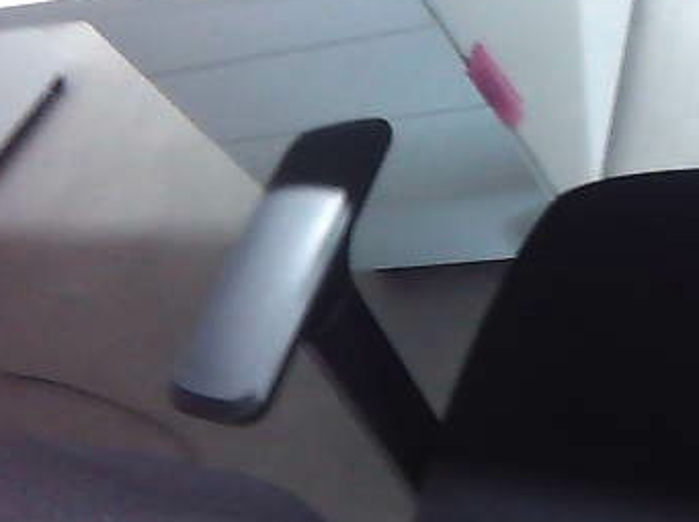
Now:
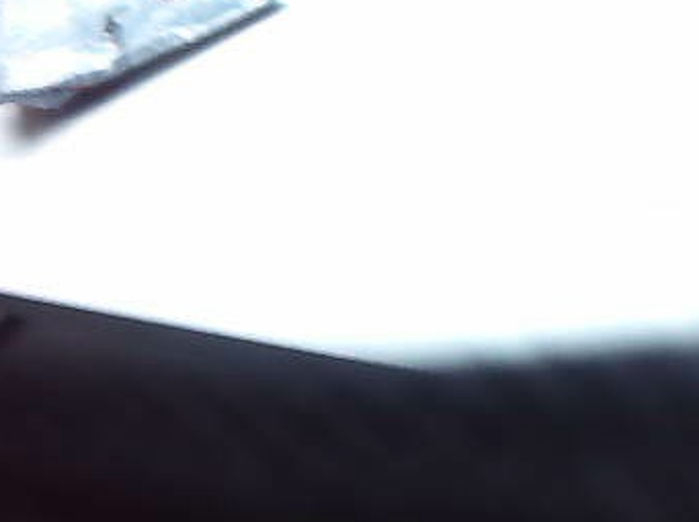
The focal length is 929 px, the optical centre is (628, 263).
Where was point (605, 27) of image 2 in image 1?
out of view
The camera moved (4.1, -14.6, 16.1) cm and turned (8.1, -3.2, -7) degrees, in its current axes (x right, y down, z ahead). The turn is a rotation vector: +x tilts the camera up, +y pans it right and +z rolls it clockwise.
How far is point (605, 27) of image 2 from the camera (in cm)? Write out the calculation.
Match in image 1: out of view, so can't triangulate
Depth by eye ≈ 53.6 cm
